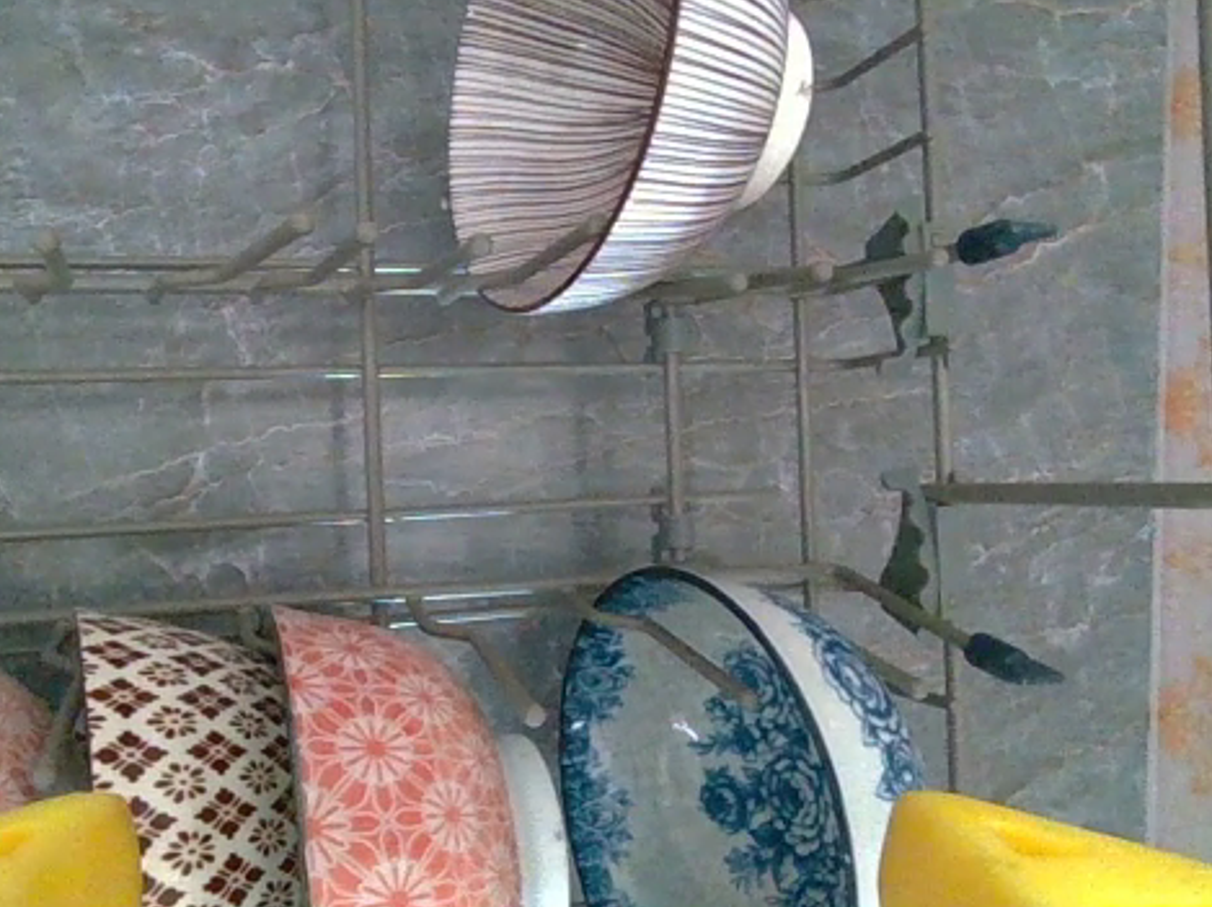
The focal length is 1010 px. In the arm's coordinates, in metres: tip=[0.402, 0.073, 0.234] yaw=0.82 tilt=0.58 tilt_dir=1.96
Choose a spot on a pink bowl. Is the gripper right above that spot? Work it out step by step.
Pink bowl: at (409, 838)
Going straight down, the gripper lands at: (372, 681)
Error right in the picture ~ 0.004 m
Error up in the picture ~ -0.025 m
Picture right, in the arm's axes = (cos(yaw), sin(yaw)) = (cos(0.82), sin(0.82)) = (0.682, 0.731)
Picture up, in the arm's axes = (-sin(yaw), cos(yaw)) = (-0.731, 0.682)
Move = error right * picture right + error up * picture up = 0.004 * (0.682, 0.731) + (-0.025) * (-0.731, 0.682) = (0.021, -0.014) m
Target = tip + move = (0.402, 0.073) + (0.021, -0.014) = (0.423, 0.059) m
Length of the move = sqrt(0.021**2 + (-0.014)**2) = 0.025 m
Lined up (within 0.02 m)? 0.025 >= 0.02, so no
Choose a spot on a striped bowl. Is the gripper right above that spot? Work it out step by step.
Striped bowl: at (621, 45)
Going straight down, the gripper lands at: (372, 681)
Error right in the picture ~ 0.073 m
Error up in the picture ~ 0.158 m
Picture right, in the arm's axes = (cos(yaw), sin(yaw)) = (cos(0.82), sin(0.82)) = (0.682, 0.731)
Picture up, in the arm's axes = (-sin(yaw), cos(yaw)) = (-0.731, 0.682)
Move = error right * picture right + error up * picture up = 0.073 * (0.682, 0.731) + 0.158 * (-0.731, 0.682) = (-0.066, 0.161) m
Target = tip + move = (0.402, 0.073) + (-0.066, 0.161) = (0.336, 0.234) m
Length of the move = sqrt((-0.066)**2 + 0.161**2) = 0.174 m
Lined up (within 0.02 m)? 0.174 >= 0.02, so no
